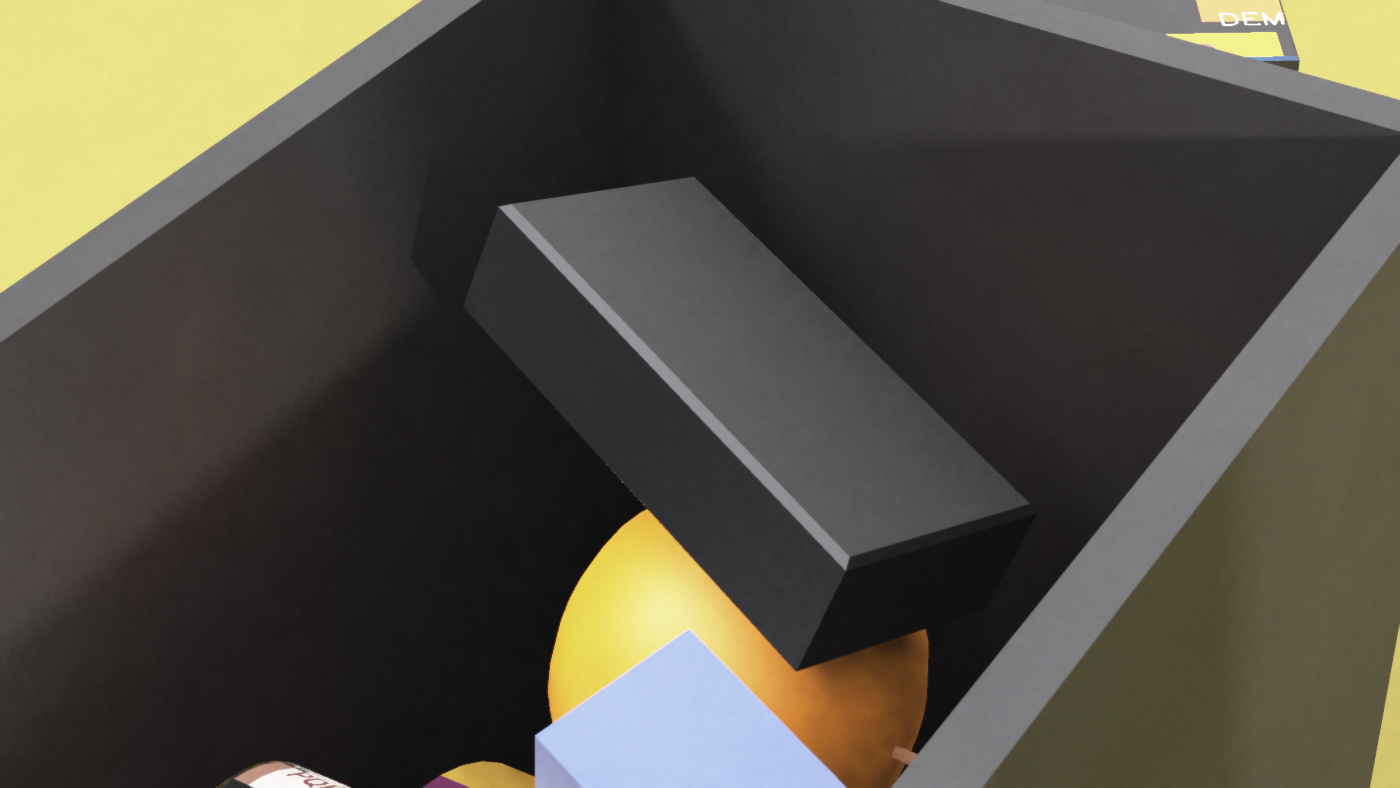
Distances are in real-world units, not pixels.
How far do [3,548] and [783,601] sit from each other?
13.7 cm

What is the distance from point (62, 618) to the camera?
19.00 inches

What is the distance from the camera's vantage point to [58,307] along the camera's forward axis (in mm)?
454

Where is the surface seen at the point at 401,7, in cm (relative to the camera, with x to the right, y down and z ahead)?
(-11.1, -14.3, 97.8)

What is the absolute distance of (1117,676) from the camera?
15.55 inches

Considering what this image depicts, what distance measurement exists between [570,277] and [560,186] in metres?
0.10

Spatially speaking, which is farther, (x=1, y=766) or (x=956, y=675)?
(x=956, y=675)

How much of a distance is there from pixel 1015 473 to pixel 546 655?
132 mm

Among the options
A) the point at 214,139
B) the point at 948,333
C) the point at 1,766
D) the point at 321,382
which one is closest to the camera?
the point at 1,766

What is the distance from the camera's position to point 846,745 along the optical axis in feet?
1.60

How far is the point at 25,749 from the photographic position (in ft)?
1.59

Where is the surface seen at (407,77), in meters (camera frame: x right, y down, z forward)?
(-0.058, -0.062, 0.520)

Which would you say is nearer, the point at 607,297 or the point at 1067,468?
the point at 607,297

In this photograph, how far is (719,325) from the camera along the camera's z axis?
490mm

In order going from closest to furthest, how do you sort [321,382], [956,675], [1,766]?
[1,766], [321,382], [956,675]

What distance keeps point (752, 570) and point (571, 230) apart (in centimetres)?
7.9

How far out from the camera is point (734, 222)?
0.52 m

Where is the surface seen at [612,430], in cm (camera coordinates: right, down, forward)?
(-1.6, 0.7, 48.6)

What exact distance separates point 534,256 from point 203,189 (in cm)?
6.2

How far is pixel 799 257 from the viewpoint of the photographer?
0.59 m

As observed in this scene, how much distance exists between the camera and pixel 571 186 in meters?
0.59

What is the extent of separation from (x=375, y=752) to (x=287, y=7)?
1.494 ft
